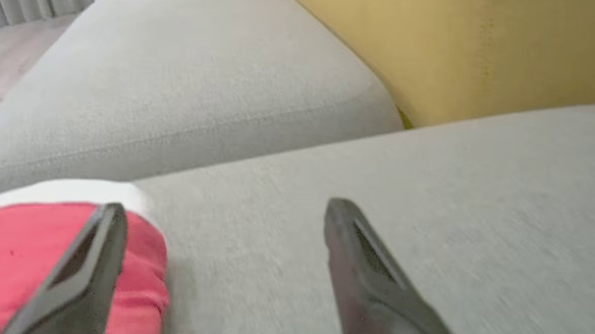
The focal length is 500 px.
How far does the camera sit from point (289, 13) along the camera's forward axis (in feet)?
2.933

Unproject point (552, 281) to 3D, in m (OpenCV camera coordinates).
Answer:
(0.117, 0.053, 0.251)

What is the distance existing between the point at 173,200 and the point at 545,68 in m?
0.398

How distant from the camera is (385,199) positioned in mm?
324

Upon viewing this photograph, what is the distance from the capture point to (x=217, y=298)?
24.9 centimetres

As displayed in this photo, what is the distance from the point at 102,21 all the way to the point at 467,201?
2.961 feet

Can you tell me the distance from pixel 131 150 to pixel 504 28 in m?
0.405

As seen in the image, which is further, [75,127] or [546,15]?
[75,127]

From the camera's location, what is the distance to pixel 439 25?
0.572 metres

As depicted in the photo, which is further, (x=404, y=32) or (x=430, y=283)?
(x=404, y=32)

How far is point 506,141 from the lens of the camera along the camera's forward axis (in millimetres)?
394

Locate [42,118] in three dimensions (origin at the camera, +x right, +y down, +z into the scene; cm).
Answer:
(-31.7, -6.1, 58.9)

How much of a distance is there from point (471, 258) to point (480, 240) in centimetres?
1.6

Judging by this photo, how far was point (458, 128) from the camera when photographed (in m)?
0.425

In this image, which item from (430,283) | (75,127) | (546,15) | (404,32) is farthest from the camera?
(404,32)

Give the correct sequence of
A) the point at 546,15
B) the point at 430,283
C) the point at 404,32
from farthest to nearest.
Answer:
the point at 404,32
the point at 546,15
the point at 430,283

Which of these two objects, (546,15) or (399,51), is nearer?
(546,15)

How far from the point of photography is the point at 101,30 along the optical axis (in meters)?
0.933

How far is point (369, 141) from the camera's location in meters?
0.424

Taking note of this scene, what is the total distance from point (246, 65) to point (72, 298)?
0.602 metres

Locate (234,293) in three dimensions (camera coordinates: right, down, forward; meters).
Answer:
(-0.032, 0.064, 0.251)

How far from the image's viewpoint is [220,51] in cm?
70.6
